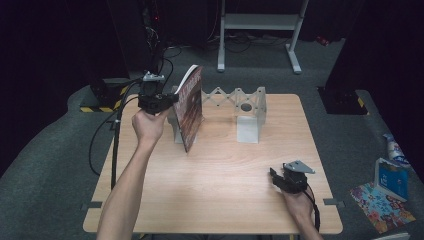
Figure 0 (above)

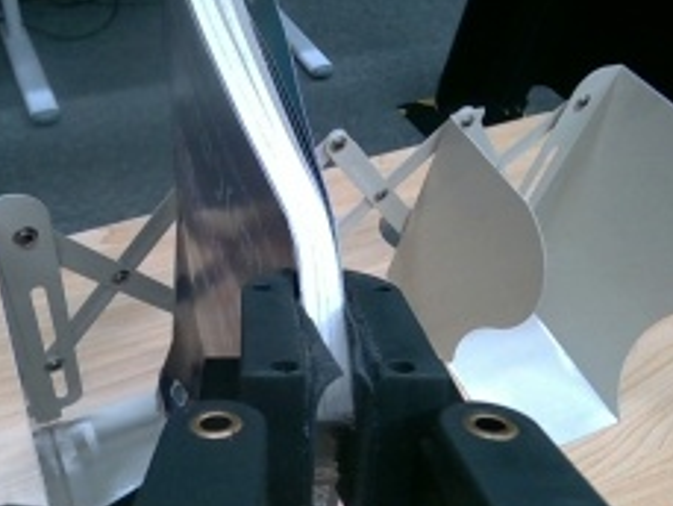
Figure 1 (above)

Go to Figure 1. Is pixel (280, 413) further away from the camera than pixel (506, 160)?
no
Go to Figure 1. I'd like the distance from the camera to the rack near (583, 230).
Depth: 418 mm.
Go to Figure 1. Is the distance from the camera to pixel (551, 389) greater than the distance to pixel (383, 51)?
no
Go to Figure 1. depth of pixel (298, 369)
About 78 mm.
